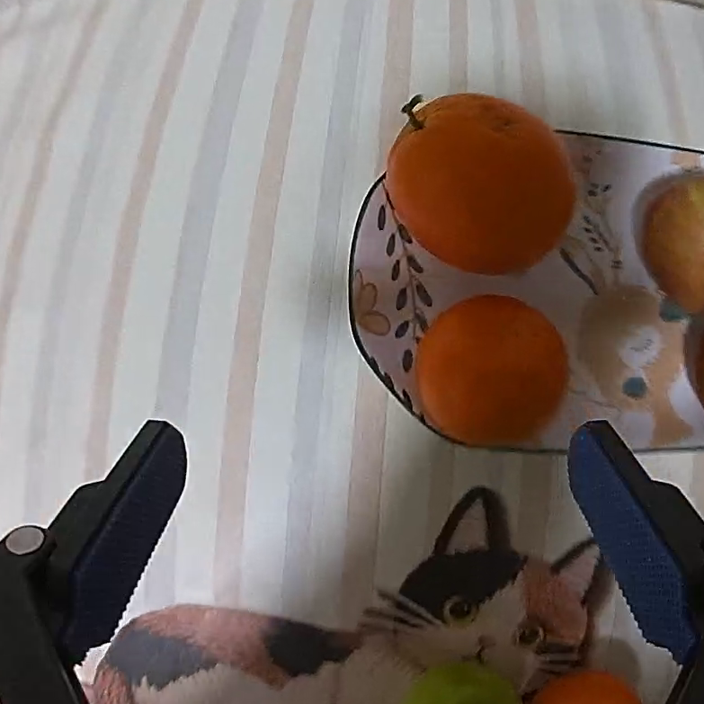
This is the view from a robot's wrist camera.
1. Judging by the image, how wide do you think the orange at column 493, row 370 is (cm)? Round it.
Around 6 cm.
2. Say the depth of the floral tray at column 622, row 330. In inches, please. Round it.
Around 10 in.
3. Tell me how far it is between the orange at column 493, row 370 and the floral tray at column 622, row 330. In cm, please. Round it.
Around 10 cm.
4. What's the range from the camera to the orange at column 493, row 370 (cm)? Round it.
Around 20 cm.
